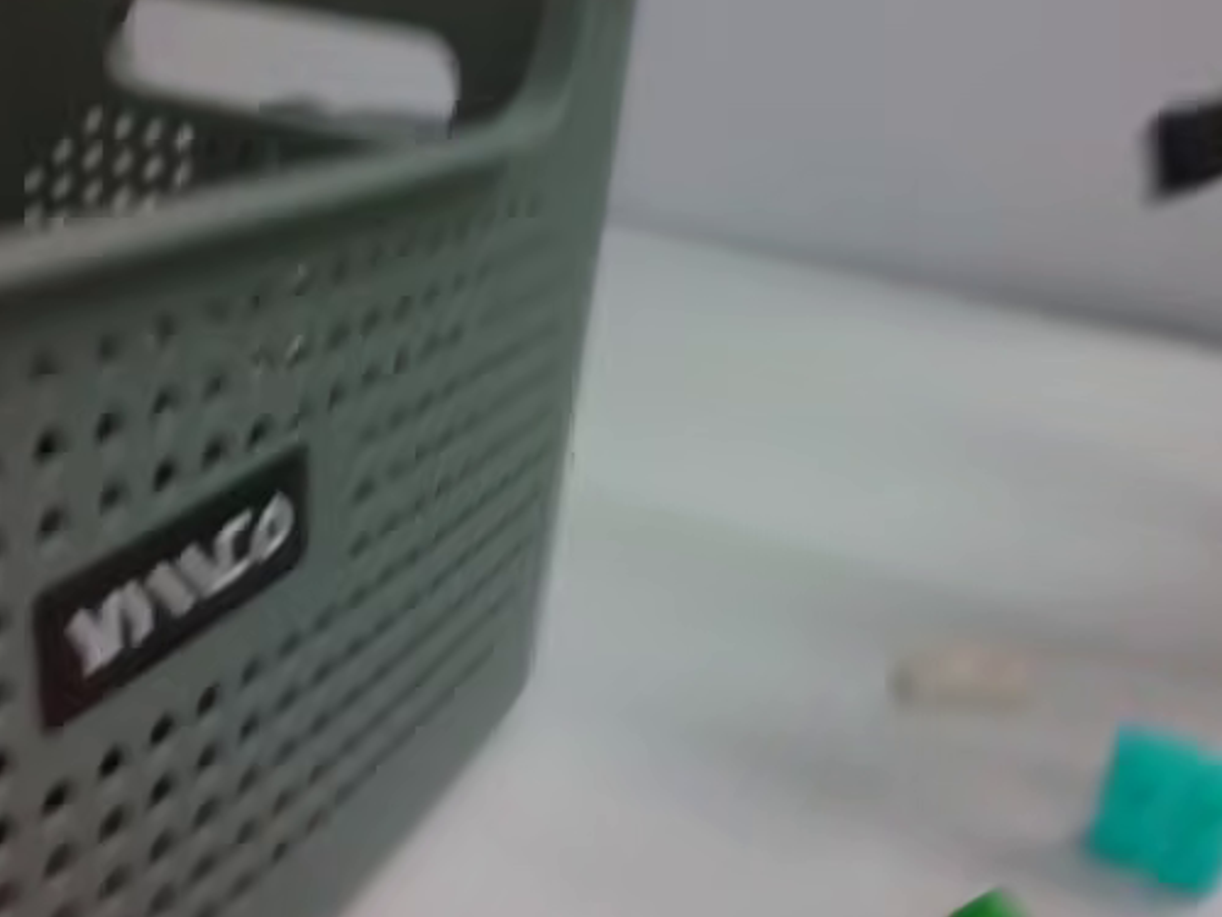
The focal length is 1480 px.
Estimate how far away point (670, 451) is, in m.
0.570
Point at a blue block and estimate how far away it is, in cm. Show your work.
Location: (1171, 798)
Opposite edges: (1149, 876), (1194, 741)
Size in pixels = √((1194 - 1149)² + (876 - 741)²) = 142 px
True size ≈ 3.4 cm
Distance = focal length · true size / size in pixels = 1480 · 3.4 / 142 = 35.4 cm
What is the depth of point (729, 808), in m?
0.361
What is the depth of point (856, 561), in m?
0.494
